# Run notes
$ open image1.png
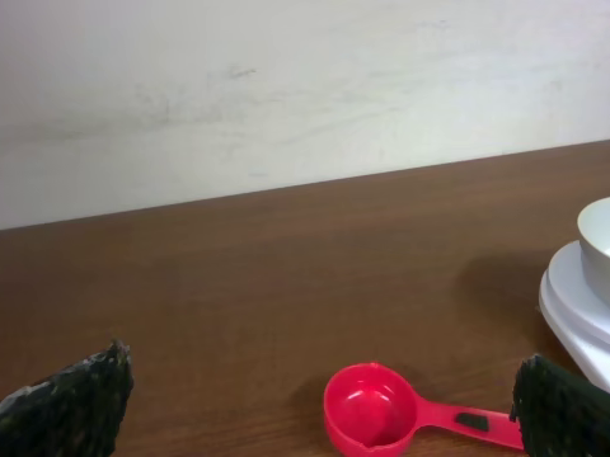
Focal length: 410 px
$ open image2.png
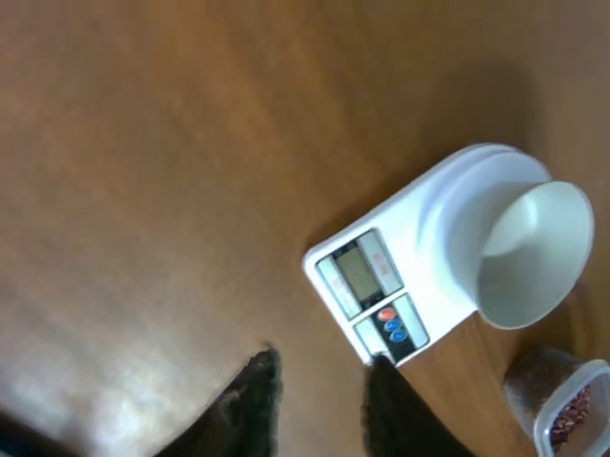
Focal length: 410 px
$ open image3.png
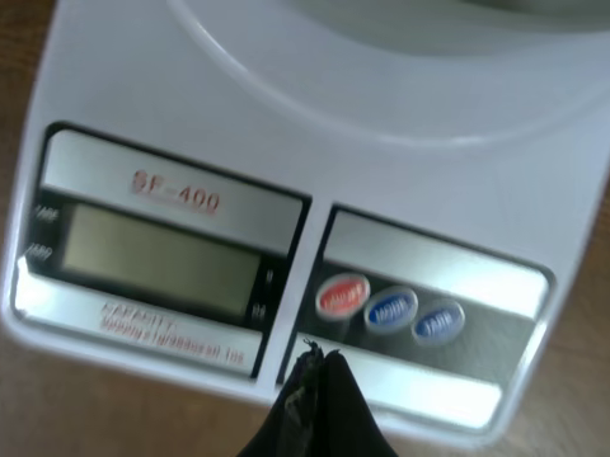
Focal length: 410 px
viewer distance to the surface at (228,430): 0.136 m
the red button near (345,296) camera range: 0.115 m
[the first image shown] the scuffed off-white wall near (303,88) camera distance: 0.568 m
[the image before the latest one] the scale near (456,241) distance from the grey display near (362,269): 0.076 m
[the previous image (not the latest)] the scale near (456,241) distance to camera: 0.311 m
